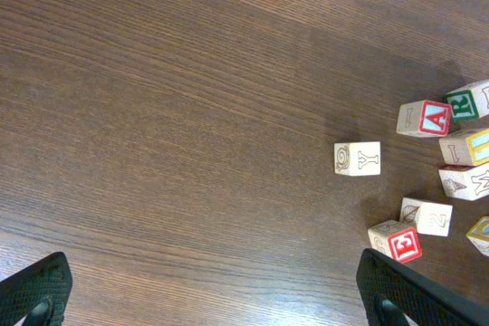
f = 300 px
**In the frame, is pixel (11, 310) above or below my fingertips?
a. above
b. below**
b. below

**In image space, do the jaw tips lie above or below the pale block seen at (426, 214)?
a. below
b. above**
a. below

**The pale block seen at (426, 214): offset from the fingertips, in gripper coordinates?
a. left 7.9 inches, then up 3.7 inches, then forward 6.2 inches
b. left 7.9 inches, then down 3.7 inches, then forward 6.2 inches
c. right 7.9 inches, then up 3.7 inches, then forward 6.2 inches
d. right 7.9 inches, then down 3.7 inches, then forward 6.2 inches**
d. right 7.9 inches, then down 3.7 inches, then forward 6.2 inches

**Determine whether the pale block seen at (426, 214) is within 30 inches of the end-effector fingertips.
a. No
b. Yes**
b. Yes

